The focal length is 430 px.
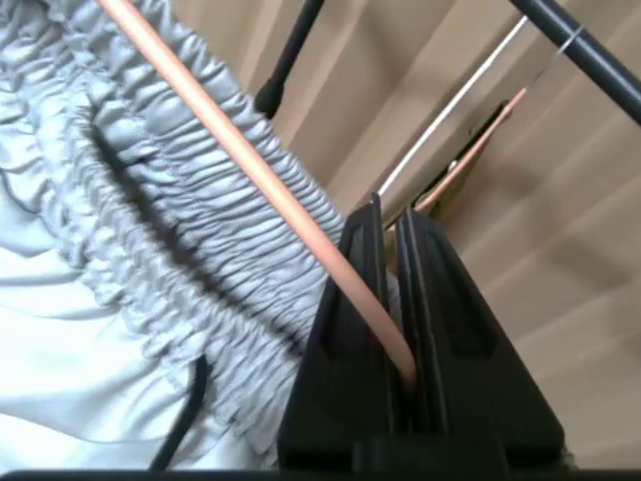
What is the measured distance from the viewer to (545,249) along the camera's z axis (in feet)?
2.15

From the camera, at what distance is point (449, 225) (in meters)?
0.74

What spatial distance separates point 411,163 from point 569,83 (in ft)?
0.88

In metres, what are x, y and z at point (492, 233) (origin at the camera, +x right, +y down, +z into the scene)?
(0.287, -0.012, 0.697)

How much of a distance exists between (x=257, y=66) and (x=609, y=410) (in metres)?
0.91

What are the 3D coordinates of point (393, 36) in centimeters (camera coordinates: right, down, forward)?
(10.7, -29.8, 62.3)

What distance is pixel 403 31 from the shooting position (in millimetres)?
609

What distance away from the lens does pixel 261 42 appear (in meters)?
0.78

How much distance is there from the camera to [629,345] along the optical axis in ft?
2.15

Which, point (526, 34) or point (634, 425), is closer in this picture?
point (526, 34)

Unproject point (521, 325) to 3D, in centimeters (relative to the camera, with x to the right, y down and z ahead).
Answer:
(37.0, 15.6, 76.1)

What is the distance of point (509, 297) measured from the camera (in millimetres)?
745

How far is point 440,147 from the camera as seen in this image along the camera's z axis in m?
0.67

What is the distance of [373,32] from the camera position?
0.64 meters

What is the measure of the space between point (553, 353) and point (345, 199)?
49.0 centimetres

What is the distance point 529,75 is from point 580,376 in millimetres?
544

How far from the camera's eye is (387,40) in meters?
0.63

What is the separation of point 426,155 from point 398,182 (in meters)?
0.09

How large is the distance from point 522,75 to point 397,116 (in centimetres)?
20.4

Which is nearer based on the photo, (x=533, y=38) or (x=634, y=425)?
(x=533, y=38)
